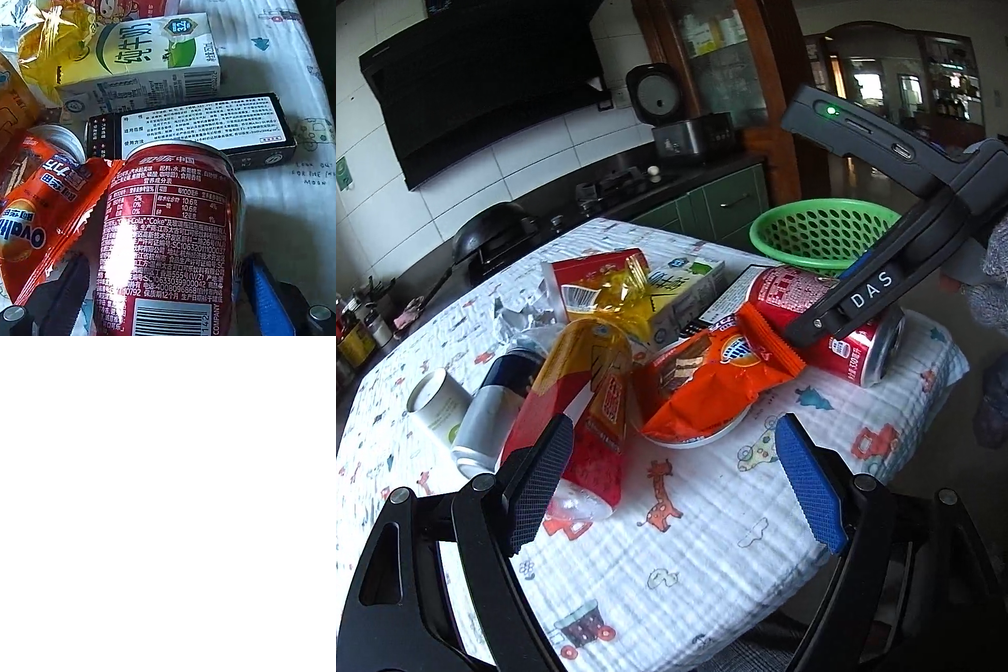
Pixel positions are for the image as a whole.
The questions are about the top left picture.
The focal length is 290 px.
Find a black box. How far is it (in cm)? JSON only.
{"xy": [197, 132], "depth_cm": 16.4}
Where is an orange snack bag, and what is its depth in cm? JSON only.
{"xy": [23, 230], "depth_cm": 11.8}
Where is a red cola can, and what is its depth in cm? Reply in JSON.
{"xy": [169, 277], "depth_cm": 9.0}
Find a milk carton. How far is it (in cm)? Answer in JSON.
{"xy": [145, 62], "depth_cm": 16.5}
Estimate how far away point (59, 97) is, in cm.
17.9
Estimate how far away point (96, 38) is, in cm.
18.5
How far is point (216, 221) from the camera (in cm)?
10.2
